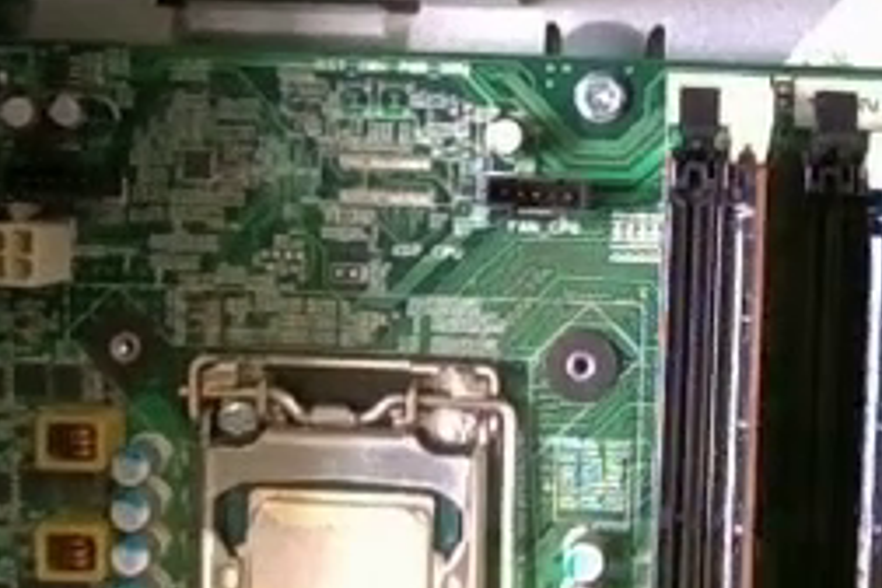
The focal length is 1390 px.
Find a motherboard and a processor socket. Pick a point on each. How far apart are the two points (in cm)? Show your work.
Motherboard: at (96, 453), depth ≈ 22.2 cm
Processor socket: at (355, 474), depth ≈ 22.3 cm
Offset across the image ≈ 4.2 cm
Depth offset = 22.3 - 22.2 = 0.1 cm
Distance = √(offset across the image² + depth offset²) = √(4.2² + 0.1²) = 4.2 cm
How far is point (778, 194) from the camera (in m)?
0.211
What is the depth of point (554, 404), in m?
0.227
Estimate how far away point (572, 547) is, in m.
0.222
